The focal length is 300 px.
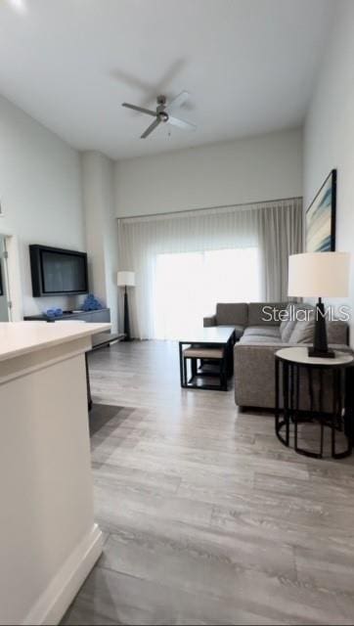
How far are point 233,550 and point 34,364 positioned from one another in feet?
3.85

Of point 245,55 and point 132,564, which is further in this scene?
point 245,55

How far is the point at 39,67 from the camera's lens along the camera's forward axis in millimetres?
3545

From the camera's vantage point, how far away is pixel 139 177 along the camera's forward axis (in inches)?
244

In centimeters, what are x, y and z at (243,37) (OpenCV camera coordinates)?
(71, -293, 321)

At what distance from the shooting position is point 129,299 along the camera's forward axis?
659 cm

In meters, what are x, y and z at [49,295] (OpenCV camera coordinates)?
(-2.07, -0.28, 4.88)

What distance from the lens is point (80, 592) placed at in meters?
1.15

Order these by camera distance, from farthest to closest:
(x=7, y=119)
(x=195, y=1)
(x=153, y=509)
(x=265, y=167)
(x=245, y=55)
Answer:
1. (x=265, y=167)
2. (x=7, y=119)
3. (x=245, y=55)
4. (x=195, y=1)
5. (x=153, y=509)

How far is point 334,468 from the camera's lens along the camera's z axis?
1879mm

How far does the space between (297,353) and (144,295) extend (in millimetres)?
4526

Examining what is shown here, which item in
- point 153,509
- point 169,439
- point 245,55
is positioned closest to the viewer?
point 153,509

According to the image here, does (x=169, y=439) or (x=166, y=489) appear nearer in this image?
(x=166, y=489)

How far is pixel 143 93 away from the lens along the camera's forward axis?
160 inches

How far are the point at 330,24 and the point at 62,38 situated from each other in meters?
2.75

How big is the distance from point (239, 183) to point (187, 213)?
111cm

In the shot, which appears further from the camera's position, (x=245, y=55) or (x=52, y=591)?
(x=245, y=55)

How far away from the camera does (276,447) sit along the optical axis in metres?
2.11

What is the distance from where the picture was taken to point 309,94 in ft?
13.8

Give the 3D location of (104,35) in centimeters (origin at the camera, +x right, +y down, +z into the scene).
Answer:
(-76, -288, 313)

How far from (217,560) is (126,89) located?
16.0 feet

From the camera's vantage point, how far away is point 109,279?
6.08 metres

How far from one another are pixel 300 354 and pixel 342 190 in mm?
1619
